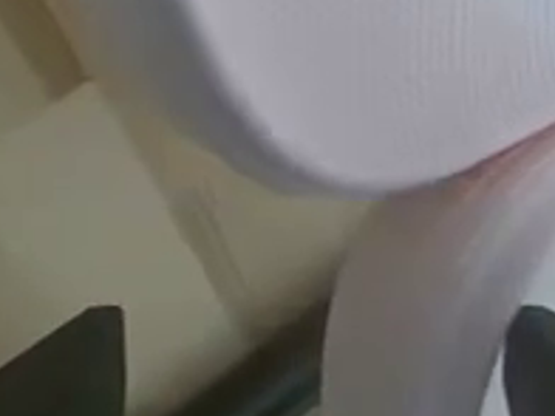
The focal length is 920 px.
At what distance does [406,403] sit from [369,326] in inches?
0.41

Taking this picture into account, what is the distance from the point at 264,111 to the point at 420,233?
3.1 centimetres

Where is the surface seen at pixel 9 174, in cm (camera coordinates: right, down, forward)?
(-7.6, -1.0, 25.9)

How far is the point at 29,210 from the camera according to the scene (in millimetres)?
266

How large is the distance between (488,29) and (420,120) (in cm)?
1.3

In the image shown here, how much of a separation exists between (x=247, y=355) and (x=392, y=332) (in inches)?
8.40

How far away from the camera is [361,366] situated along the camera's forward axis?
0.390 feet

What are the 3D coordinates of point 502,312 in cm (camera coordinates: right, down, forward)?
(2.7, 1.3, 11.2)

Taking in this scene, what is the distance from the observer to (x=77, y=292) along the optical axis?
0.930 feet

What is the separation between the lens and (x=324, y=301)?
33.2 cm

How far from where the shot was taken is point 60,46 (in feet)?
0.834

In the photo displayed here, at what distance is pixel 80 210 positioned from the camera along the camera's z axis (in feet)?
0.900

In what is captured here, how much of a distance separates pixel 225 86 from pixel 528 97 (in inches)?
1.62

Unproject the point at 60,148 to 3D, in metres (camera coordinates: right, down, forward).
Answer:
(-0.063, -0.017, 0.265)

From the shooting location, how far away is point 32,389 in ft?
0.266

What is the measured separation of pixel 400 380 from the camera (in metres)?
0.114

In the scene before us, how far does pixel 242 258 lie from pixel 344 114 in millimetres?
214

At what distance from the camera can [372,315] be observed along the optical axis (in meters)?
0.117
